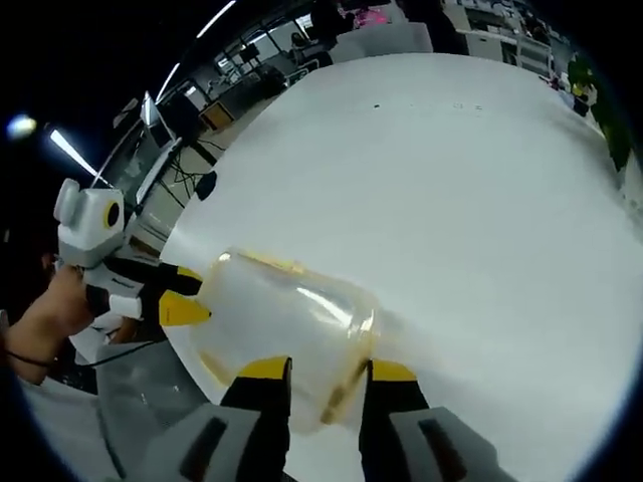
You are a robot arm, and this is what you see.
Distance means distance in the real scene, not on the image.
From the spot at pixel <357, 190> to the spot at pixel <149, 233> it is 2128 mm.
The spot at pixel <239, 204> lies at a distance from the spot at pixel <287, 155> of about 131 mm.
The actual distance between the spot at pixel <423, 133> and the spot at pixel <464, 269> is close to 217 mm.
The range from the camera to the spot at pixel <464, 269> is 164 mm.
